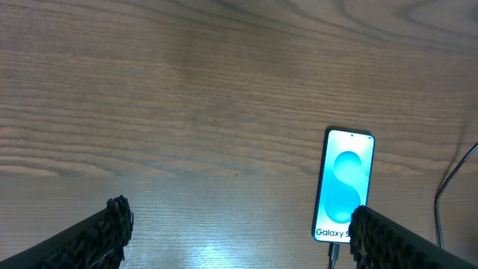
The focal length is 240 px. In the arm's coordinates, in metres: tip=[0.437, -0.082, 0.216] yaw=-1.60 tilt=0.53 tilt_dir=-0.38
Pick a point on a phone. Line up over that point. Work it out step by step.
Phone: pixel (349, 143)
Going straight down, the gripper lands at: (205, 166)
Offset right in the image: about 0.200 m
Offset up in the image: about 0.034 m
Image right, in the arm's axes = (cos(yaw), sin(yaw)) = (cos(-1.60), sin(-1.60)) = (-0.029, -1.000)
Image up, in the arm's axes = (-sin(yaw), cos(yaw)) = (1.000, -0.029)
Move = offset right * image right + offset up * image up = 0.200 * (-0.029, -1.000) + 0.034 * (1.000, -0.029) = (0.028, -0.201) m
New position = tip + move = (0.437, -0.082) + (0.028, -0.201) = (0.465, -0.283) m
Length of the move = sqrt(0.028^2 + (-0.201)^2) = 0.203 m
Lined up before the move (within 0.02 m)? 0.203 >= 0.02, so no
